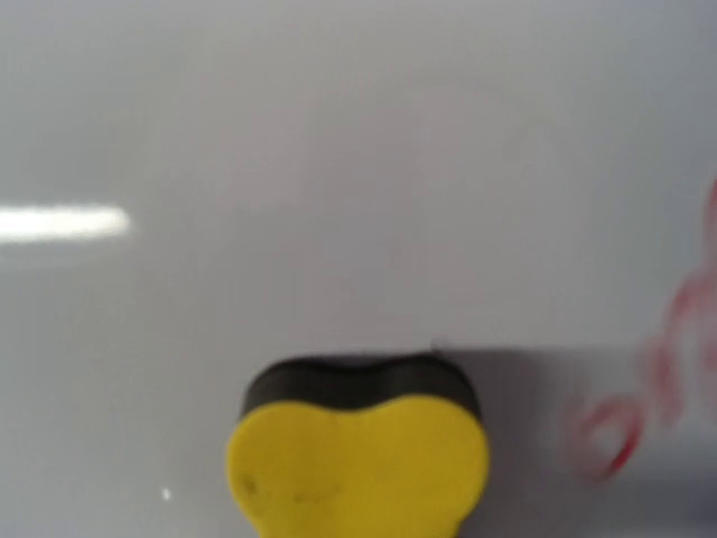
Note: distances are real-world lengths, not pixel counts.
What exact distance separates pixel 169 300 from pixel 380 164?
4.6cm

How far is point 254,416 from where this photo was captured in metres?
0.08

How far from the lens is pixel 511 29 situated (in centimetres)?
9.6

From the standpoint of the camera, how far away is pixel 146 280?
4.05 inches

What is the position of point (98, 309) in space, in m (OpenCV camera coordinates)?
(-0.049, 0.008, 0.104)

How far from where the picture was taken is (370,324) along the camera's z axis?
10.4 centimetres

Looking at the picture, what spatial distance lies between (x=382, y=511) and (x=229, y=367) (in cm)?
4.1

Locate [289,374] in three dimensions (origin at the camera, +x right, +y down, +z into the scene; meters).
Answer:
(-0.011, 0.018, 0.098)

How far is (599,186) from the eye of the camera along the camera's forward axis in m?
0.10

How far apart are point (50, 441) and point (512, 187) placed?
0.10 metres

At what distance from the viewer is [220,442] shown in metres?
0.11

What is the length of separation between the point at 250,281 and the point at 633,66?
0.08 metres

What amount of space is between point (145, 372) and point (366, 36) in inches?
2.94

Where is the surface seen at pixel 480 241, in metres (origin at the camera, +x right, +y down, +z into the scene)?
(0.023, -0.005, 0.102)

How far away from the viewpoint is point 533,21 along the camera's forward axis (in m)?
0.10

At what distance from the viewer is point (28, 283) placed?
0.10m

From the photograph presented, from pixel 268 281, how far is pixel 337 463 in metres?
0.04

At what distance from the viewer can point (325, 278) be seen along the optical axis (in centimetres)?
10.3
